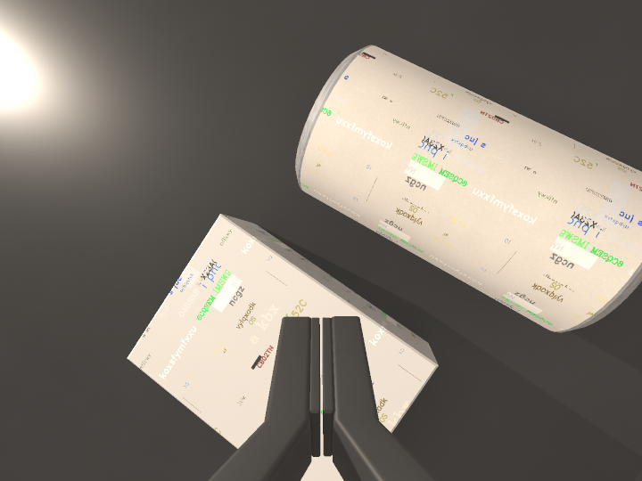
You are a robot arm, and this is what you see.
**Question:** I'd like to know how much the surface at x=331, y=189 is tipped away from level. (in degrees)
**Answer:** 59

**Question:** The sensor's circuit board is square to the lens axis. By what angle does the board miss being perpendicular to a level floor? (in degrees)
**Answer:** 80

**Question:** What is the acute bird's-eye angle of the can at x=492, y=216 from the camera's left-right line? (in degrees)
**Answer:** 30

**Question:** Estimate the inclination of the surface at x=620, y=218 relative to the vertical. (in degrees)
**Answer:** 81

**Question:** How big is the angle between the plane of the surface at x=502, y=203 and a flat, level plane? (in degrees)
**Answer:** 11

